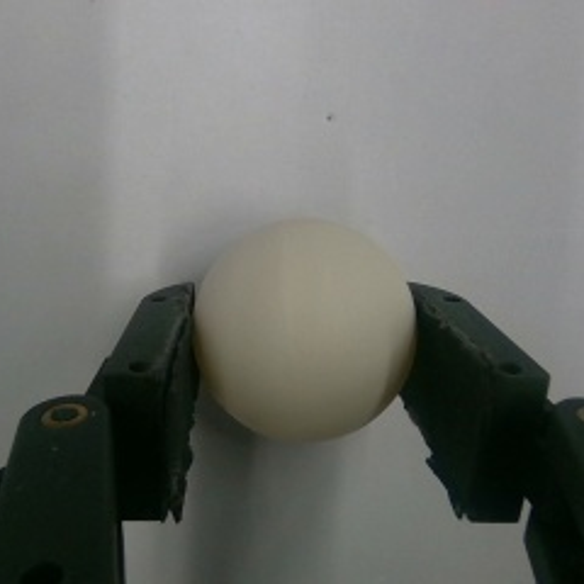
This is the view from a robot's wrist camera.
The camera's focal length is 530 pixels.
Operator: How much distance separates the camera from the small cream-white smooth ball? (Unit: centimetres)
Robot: 7.7
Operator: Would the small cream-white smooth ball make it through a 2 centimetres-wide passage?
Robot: No
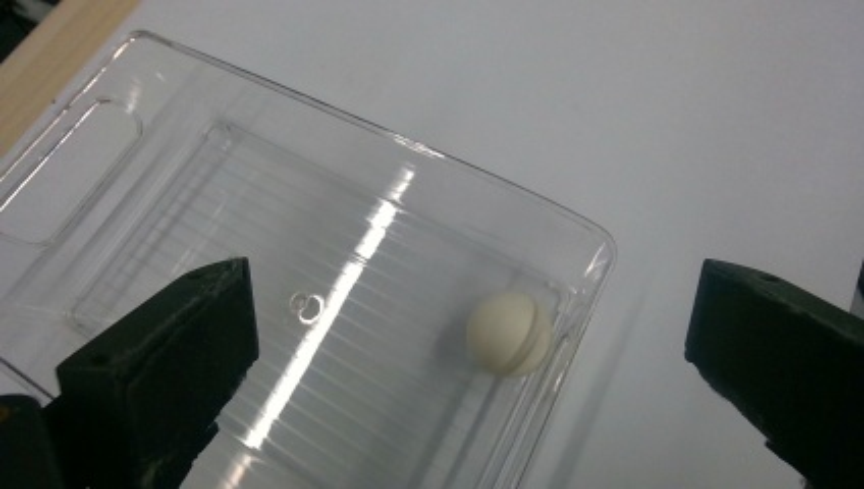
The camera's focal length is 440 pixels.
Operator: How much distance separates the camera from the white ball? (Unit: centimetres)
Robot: 19.6
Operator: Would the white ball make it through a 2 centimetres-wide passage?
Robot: No
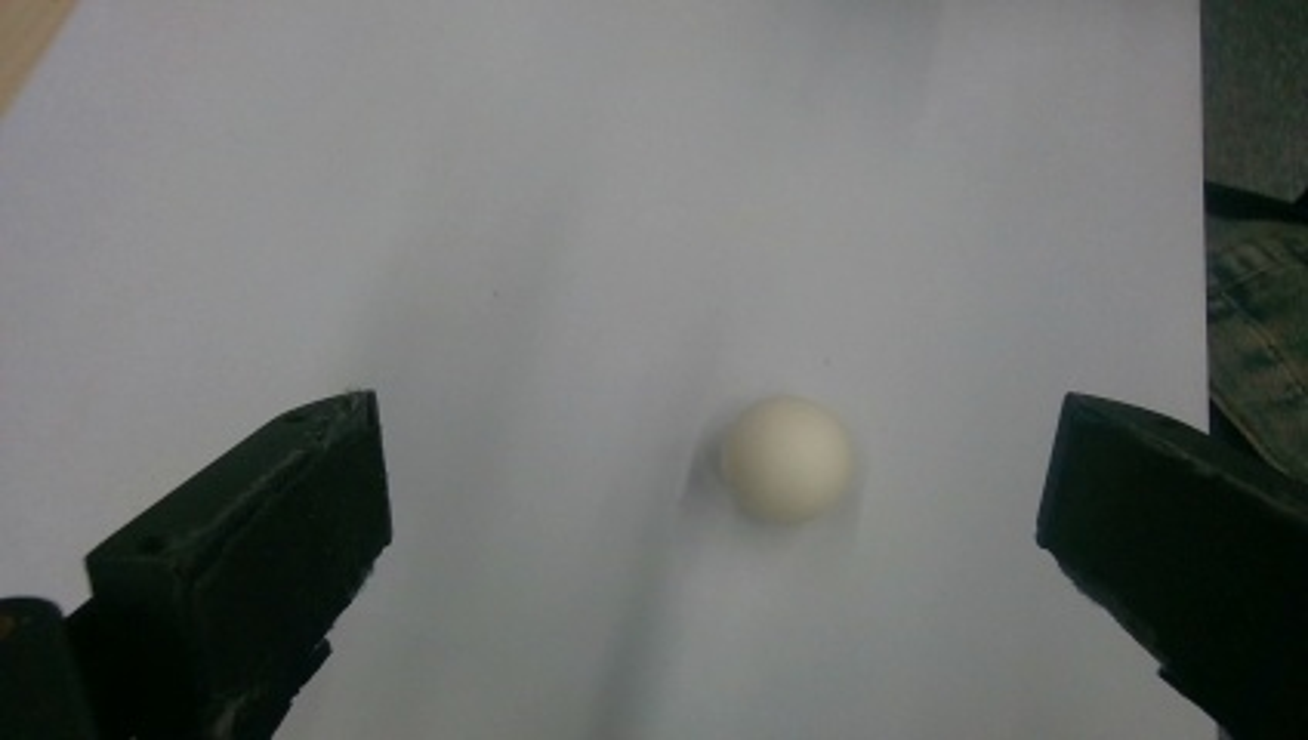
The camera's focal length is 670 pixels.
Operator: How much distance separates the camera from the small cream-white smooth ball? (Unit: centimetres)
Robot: 19.9
